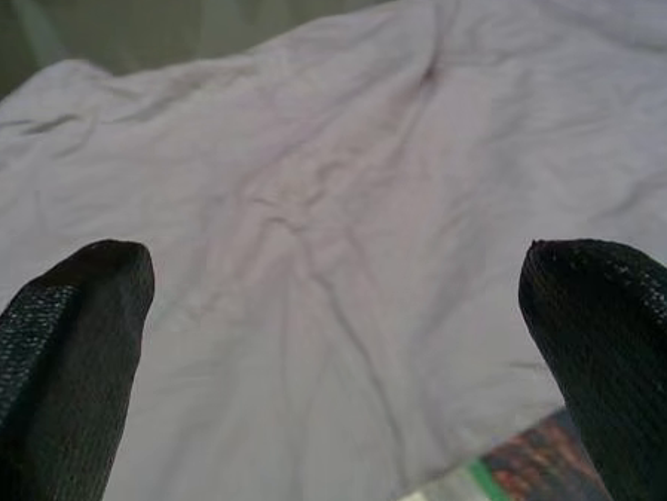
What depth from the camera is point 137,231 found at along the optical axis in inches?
23.30

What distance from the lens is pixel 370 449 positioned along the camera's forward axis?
389mm

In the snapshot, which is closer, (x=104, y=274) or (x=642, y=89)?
(x=104, y=274)

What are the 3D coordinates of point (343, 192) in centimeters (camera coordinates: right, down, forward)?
(0.9, -5.7, 59.5)

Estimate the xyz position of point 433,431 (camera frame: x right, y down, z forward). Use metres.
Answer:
(0.062, 0.115, 0.393)

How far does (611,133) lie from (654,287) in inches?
23.66

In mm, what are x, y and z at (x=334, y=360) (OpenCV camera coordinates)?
(0, 80, 444)

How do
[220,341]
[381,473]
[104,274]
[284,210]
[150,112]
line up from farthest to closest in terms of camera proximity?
[150,112], [284,210], [220,341], [381,473], [104,274]

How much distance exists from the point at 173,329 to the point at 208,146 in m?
0.276

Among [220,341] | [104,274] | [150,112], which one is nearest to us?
[104,274]

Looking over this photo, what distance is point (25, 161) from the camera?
72.1 centimetres

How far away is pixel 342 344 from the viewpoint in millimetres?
453

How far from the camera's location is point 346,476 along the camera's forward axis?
0.378 m

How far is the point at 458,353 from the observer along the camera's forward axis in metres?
0.436

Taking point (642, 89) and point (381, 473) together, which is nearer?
point (381, 473)

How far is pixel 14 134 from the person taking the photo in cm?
75.9

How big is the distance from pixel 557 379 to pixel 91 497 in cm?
7.0

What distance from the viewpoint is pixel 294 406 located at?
1.373 feet

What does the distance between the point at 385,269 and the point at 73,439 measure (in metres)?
0.445

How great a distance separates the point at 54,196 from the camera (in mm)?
660

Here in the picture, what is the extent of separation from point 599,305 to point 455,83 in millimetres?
690

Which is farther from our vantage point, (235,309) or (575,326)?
(235,309)

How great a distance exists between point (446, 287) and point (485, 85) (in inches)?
13.50
